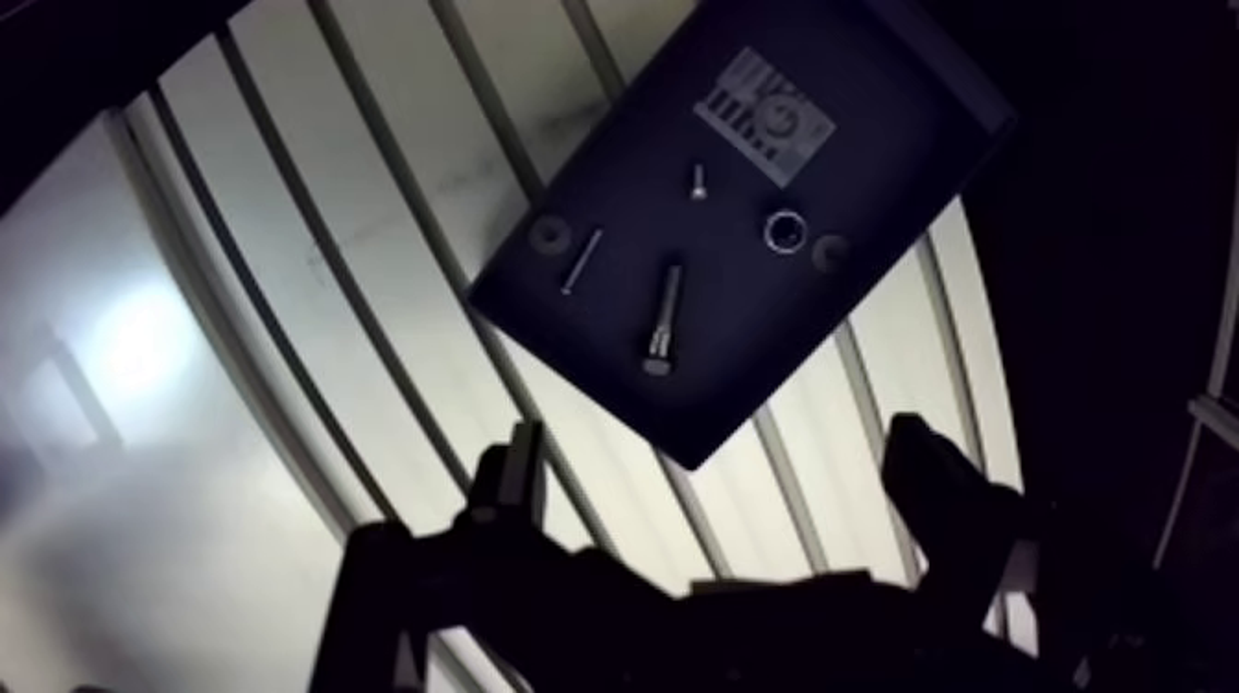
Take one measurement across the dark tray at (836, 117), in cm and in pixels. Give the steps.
Physical span ≈ 12.6 cm
Edge pixels: (626, 98), (862, 298)
Apparent span = √((862 - 626)² + (298 - 98)²) = 309 px
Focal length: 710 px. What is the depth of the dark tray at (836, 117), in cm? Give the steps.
Depth = focal length × physical span / apparent span = 710 × 12.6 / 309 = 29.0 cm
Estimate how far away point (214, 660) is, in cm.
41.5
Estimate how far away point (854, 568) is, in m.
0.357
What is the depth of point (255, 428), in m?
0.336
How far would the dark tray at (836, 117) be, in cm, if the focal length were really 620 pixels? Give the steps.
Depth = focal length × physical span / apparent span = 620 × 12.6 / 309 = 25.3 cm
